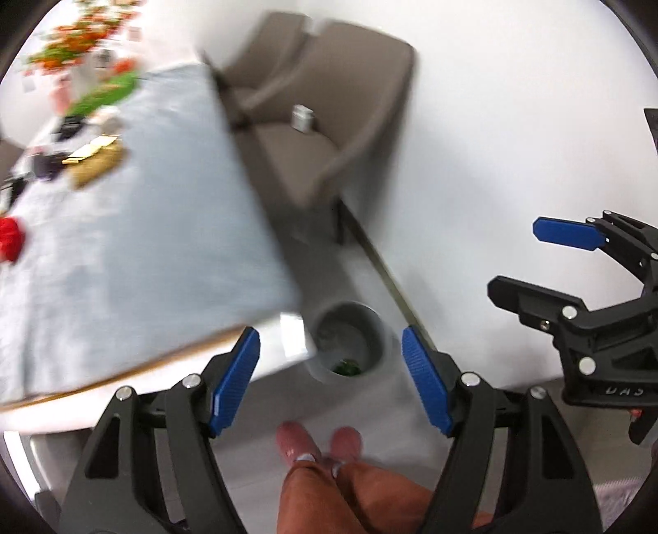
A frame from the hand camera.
Looking through the camera, the small tin at (302, 119) is about 74.7 cm away.
The distance of the green scrap at (348, 367) from the round grey trash bin at (350, 345) is about 8.1 cm.
Between the round grey trash bin at (350, 345) and the spot at (353, 181), the one that comes first in depth is the round grey trash bin at (350, 345).
The pale blue cloth at (136, 230) sits 20.9 cm from the camera.
Compared with the green scrap at (348, 367), the spot at (385, 242) is farther from the lens by 14.0 cm.
Between the spot at (204, 321) and the spot at (399, 348), the lens is nearest to the spot at (204, 321).
Of the two, the spot at (311, 233) and the spot at (387, 242), the farther is the spot at (311, 233).
